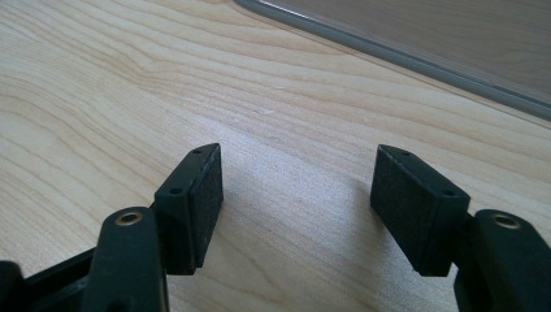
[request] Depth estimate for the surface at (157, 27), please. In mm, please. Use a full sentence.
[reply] The z-distance from the camera to the surface at (157, 27) is 154 mm.
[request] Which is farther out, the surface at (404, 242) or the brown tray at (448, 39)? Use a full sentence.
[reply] Looking at the surface at (404, 242) and the brown tray at (448, 39), the one further back is the brown tray at (448, 39).
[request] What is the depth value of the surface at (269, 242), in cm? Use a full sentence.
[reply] The distance between the lens and the surface at (269, 242) is 9.8 cm.
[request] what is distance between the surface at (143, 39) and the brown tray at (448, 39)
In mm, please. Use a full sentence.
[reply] The straight-line distance between the surface at (143, 39) and the brown tray at (448, 39) is 161 mm.
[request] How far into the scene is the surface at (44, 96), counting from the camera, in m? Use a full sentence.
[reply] Looking through the camera, the surface at (44, 96) is about 0.130 m away.
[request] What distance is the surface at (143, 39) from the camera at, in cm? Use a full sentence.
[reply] The surface at (143, 39) has a depth from the camera of 14.9 cm.
